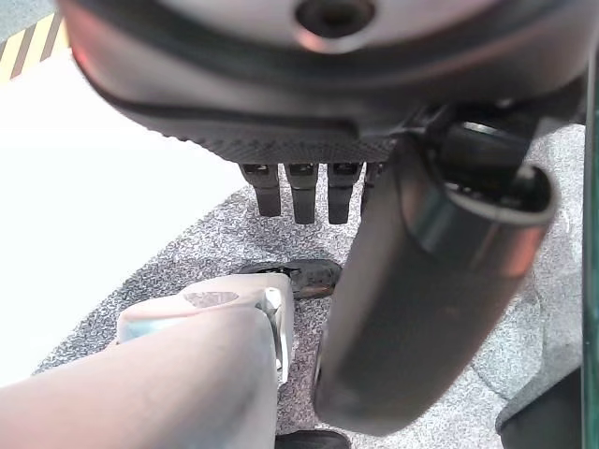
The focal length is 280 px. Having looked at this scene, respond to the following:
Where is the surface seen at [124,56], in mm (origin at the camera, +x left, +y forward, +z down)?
(32, 47, -30)

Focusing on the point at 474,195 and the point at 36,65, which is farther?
the point at 36,65

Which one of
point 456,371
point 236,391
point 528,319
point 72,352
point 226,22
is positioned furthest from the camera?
point 528,319

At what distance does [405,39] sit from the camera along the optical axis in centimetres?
4.4

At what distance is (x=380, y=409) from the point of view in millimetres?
85

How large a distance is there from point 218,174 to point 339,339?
19.34 inches

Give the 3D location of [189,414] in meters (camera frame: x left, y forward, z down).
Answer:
(0.037, 0.082, 0.052)

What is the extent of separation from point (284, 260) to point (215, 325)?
0.362 metres

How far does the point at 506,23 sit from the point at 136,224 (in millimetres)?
562

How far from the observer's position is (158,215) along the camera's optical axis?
495 mm

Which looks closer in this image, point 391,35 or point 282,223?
point 391,35

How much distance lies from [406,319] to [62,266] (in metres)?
0.601

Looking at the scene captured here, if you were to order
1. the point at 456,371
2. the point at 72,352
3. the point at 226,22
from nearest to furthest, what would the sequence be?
the point at 226,22
the point at 456,371
the point at 72,352

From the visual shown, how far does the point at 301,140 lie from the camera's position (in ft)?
0.222

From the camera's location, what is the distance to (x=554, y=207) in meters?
0.052

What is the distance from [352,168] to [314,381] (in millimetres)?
86

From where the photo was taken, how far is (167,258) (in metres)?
0.490

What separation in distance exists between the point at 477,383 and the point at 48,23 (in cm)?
103.9

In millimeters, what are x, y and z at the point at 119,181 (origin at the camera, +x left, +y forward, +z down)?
(342, 494, -96)

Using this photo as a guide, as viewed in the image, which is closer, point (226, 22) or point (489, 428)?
point (226, 22)

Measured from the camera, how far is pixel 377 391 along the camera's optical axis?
0.082 meters

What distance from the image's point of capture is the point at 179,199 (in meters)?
0.501

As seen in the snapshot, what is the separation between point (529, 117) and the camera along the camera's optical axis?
5.3 cm
